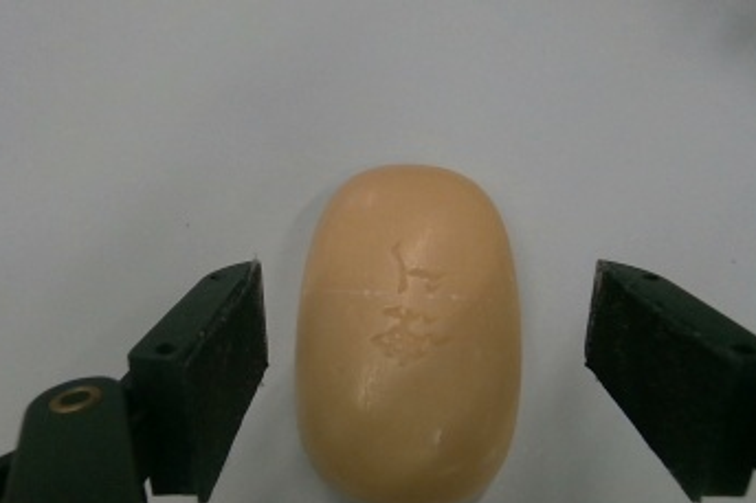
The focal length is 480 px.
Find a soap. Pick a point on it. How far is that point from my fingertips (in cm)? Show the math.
Where the fingertips would meet: pixel (416, 295), depth ≈ 11.4 cm
Soap: pixel (407, 334), depth ≈ 11.2 cm
Ahead = object depth - fingertip depth = 11.2 - 11.4 = -0.2 cm
Right of the fingertips ≈ -0.2 cm
Down from the fingertips ≈ 0.9 cm
Total distance = sqrt(ahead^2 + right^2 + down^2) = sqrt((-0.2)^2 + (-0.2)^2 + 0.9^2) = 0.9 cm
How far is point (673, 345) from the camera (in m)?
0.07
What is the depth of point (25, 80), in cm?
17.5
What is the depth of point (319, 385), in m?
0.11
